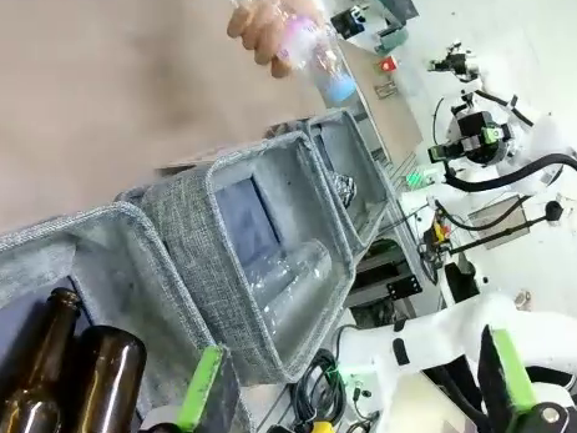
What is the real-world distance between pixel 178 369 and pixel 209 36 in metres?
0.562

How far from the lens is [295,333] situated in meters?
0.496

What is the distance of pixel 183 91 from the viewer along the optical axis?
591 millimetres

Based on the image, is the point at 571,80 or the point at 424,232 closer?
the point at 424,232

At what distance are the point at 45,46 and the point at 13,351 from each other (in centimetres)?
30.0

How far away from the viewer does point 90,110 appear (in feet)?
1.407

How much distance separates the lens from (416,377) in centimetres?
112.5

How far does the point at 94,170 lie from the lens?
411mm

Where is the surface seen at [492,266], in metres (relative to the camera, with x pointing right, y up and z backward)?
(1.425, -0.340, -2.924)

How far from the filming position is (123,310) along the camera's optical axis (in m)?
0.352

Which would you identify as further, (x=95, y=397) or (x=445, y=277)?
(x=445, y=277)

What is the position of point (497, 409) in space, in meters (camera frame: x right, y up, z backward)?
(0.055, -0.050, -0.102)

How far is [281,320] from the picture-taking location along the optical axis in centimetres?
51.9

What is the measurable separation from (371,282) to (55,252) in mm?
1958

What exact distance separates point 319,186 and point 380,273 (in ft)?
5.450

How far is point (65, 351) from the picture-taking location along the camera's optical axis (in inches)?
11.70

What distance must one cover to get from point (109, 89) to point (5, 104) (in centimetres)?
14.2

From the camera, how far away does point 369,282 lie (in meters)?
2.179

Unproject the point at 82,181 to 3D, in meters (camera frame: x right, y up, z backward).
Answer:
(-0.192, 0.034, -0.394)

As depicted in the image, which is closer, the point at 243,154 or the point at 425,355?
the point at 243,154

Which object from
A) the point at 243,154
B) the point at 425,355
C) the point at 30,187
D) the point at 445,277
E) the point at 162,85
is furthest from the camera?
the point at 445,277

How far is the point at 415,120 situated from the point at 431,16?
70.4 cm

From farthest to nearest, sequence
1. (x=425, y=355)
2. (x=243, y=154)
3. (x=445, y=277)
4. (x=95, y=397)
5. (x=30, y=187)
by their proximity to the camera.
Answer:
(x=445, y=277), (x=425, y=355), (x=243, y=154), (x=30, y=187), (x=95, y=397)
